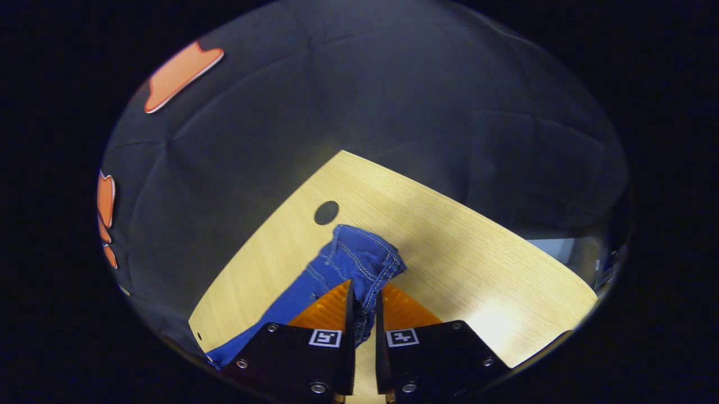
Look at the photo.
Find a pale wooden table. Give the pixel, then the depth in meters.
(460, 242), 0.17 metres
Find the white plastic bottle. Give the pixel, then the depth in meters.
Not in frame.
